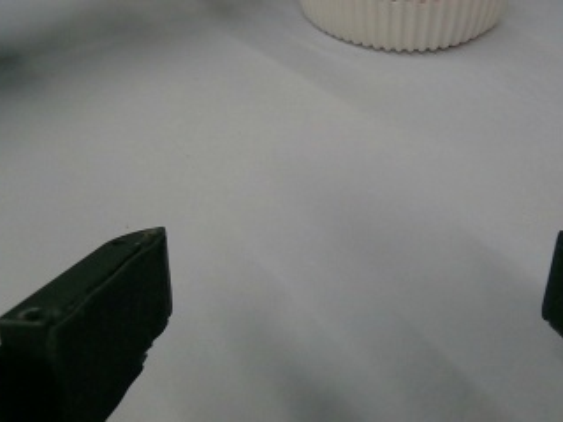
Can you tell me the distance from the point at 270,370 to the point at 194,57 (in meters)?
0.223

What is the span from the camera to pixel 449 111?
19.2cm

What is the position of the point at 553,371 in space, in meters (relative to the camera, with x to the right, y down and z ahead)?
(0.084, 0.050, 0.109)

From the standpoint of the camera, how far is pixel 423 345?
122mm

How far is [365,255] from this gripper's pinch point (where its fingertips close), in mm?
41

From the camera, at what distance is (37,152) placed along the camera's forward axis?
0.758ft

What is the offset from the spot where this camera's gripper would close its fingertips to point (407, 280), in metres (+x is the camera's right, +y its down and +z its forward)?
(0.027, 0.019, 0.027)

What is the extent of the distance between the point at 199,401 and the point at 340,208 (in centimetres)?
9.0

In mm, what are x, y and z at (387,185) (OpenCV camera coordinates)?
(48, -11, 168)

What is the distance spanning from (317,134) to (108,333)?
15.1 centimetres

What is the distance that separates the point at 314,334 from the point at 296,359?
1.0cm

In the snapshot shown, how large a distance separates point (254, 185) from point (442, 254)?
0.090m

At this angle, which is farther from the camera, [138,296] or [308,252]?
[308,252]

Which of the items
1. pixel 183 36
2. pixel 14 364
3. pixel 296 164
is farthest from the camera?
pixel 183 36

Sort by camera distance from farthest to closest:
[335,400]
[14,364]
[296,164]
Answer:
1. [296,164]
2. [335,400]
3. [14,364]

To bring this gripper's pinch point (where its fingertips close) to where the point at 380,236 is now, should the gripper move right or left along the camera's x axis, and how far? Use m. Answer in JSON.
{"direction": "right", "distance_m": 0.021}

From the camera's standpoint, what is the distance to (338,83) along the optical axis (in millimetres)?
224

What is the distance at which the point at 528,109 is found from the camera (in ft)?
0.598

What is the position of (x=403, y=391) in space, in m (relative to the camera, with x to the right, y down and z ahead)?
(0.038, 0.056, 0.115)

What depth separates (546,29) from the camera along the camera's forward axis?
0.226 meters

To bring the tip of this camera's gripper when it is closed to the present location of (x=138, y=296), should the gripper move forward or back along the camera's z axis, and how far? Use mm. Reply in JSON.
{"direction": "back", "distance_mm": 32}

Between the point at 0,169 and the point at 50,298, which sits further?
the point at 0,169

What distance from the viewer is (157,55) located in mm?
282

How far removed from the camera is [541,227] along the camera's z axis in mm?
140

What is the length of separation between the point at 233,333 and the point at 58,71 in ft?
0.836

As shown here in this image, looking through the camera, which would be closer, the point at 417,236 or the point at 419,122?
the point at 417,236

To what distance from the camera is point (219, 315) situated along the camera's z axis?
0.144 metres
